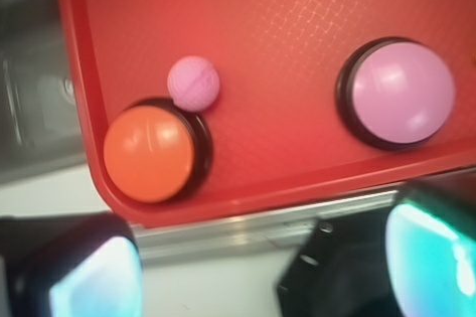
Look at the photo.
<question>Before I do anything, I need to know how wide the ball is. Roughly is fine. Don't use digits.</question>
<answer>Four centimetres.</answer>
